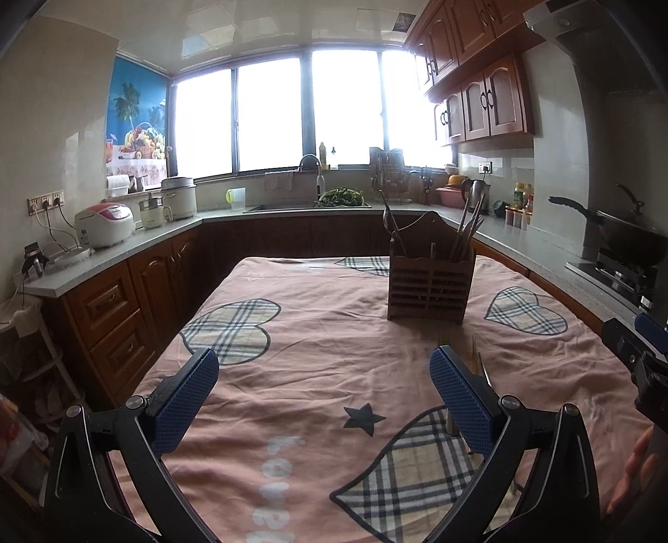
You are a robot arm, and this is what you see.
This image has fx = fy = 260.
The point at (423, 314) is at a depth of 0.42 m.
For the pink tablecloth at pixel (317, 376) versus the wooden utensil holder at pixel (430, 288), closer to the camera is the pink tablecloth.
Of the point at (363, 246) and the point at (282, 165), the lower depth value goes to the point at (363, 246).
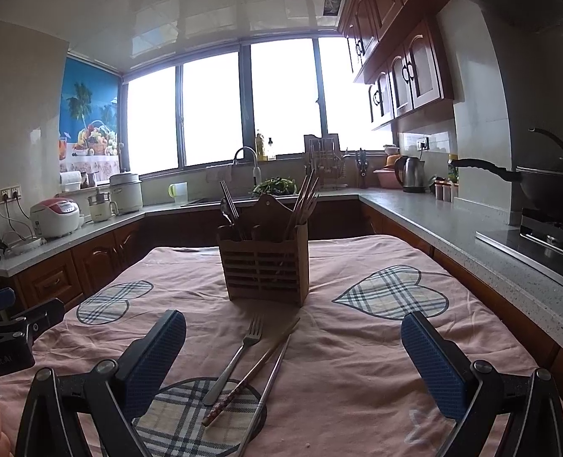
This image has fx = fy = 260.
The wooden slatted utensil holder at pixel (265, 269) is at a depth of 0.43 m.
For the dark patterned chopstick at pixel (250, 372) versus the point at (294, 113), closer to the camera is the dark patterned chopstick at pixel (250, 372).
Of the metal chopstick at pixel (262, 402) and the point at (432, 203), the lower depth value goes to the metal chopstick at pixel (262, 402).
